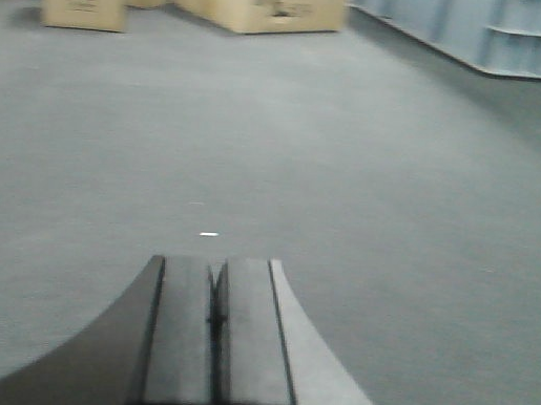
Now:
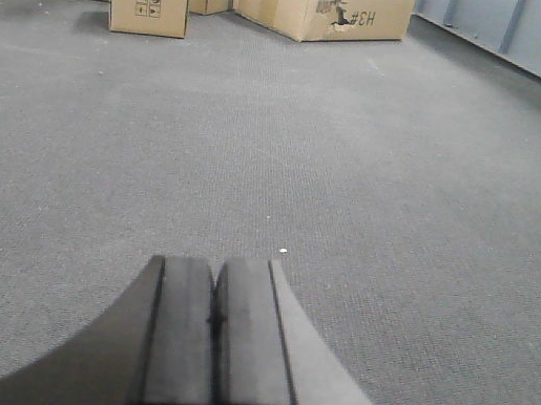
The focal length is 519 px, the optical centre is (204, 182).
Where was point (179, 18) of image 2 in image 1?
[115, 12]
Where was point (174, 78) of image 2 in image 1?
[111, 71]
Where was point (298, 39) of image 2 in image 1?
[238, 31]
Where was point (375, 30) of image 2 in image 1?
[312, 22]
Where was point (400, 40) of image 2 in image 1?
[338, 31]
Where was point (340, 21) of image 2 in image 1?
[277, 13]
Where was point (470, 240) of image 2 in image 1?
[392, 218]
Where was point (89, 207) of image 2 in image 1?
[15, 201]
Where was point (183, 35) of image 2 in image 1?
[120, 29]
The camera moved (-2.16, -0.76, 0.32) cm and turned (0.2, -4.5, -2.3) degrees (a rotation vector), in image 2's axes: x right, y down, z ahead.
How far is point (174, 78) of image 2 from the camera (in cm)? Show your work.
Match in image 1: (111, 71)
Lens distortion: small
With the camera's turn undone = (111, 71) rotated by (-0.2, 4.5, 2.3) degrees = (157, 71)
Disparity in x = 157 - 174 = -17 px
Pixels from centre = 157 - 204 = -47 px
Depth = (focal length * move right - pixels from centre * move ahead) / disparity = (519 * (-2.16) - (-47) * 0.32) / (-17) = (-1121.04 - (-15.04)) / (-17) = -1106 / (-17) = 65.1 cm
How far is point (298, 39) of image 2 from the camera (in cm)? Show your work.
Match in image 1: (238, 31)
Lens distortion: small
With the camera's turn undone = (238, 31) rotated by (-0.2, 4.5, 2.3) degrees = (285, 34)
Disparity in x = 285 - 298 = -13 px
Pixels from centre = 285 - 204 = 81 px
Depth = (focal length * move right - pixels from centre * move ahead) / disparity = (519 * (-2.16) - 81 * 0.32) / (-13) = (-1121.04 - 25.92) / (-13) = -1146.96 / (-13) = 88.2 cm
